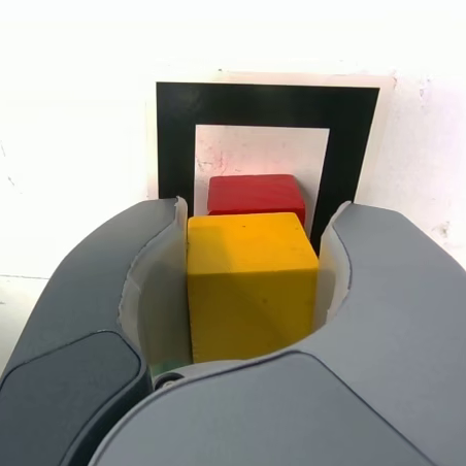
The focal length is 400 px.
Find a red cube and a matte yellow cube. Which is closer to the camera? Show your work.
Red cube: pixel (234, 195), depth ≈ 17.6 cm
Matte yellow cube: pixel (245, 306), depth ≈ 12.6 cm
Comparison: 12.6 < 17.6
Closer to the camera: matte yellow cube
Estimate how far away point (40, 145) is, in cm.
19.7
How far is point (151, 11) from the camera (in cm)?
16.5
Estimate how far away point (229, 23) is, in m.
0.165
